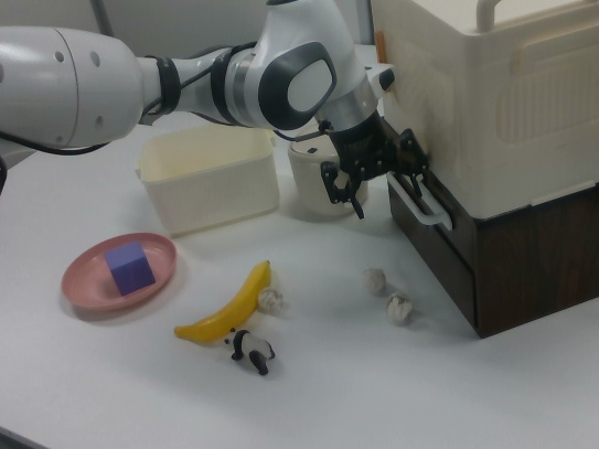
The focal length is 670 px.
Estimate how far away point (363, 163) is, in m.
0.932
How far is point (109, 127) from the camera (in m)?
0.608
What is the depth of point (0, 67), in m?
0.535
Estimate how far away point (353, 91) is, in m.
0.836
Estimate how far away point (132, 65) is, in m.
0.620
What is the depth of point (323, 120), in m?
0.862
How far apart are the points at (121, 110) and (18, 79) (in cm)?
9.1
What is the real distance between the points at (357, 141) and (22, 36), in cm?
43.2
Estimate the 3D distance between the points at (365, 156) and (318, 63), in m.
0.170
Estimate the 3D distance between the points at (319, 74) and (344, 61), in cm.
5.9
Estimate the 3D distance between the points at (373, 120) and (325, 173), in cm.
10.8
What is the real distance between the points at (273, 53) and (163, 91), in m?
0.133
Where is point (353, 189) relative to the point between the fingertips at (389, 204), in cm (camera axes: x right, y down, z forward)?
-5.4, -2.3, -4.3
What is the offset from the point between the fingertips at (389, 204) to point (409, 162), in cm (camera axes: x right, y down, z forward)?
2.7, -6.1, -3.0
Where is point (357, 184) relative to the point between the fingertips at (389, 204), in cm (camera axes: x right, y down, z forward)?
-4.8, -2.9, -4.7
